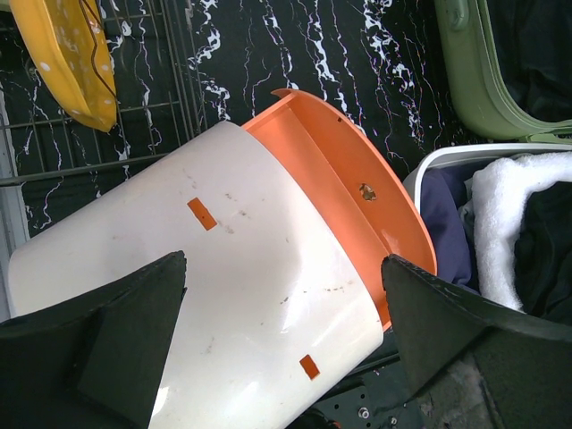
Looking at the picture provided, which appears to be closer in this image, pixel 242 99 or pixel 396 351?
pixel 242 99

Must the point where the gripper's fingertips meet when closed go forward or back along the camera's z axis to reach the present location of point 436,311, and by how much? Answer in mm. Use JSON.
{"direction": "back", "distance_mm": 53}

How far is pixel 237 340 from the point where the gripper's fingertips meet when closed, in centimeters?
6.8

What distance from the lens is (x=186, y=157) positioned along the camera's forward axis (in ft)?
0.741

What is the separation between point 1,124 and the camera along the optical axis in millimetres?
377

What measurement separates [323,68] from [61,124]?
0.348 m

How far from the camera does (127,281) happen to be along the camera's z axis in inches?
4.20

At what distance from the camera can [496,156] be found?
50.6 centimetres

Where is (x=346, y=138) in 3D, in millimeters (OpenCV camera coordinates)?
(41, -55, 243)

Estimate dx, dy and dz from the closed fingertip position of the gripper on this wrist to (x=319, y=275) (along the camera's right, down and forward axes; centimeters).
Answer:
(2.1, 1.5, 5.7)

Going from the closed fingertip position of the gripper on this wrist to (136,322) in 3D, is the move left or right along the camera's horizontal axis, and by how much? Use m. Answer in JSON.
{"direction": "left", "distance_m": 0.042}

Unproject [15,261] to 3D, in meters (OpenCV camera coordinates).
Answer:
(-0.155, 0.025, 0.197)

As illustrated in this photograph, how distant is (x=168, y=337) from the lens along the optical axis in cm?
12.8

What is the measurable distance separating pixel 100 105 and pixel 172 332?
0.345 meters

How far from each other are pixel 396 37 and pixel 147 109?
39.3 centimetres

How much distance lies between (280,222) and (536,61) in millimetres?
651

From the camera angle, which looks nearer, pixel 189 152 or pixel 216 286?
pixel 216 286

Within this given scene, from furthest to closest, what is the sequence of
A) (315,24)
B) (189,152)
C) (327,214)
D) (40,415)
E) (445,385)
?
(315,24) → (327,214) → (189,152) → (445,385) → (40,415)

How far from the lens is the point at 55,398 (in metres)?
0.067

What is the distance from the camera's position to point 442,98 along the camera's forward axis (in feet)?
1.841

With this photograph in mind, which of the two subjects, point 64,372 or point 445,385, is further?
point 445,385

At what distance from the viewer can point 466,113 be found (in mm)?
515

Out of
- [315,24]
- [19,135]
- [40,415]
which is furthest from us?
[315,24]

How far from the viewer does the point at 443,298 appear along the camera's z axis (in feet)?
0.310

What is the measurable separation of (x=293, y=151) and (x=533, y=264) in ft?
1.112

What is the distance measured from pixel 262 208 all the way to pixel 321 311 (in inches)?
2.77

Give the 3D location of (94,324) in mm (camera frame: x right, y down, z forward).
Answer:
(-44, 25, 79)
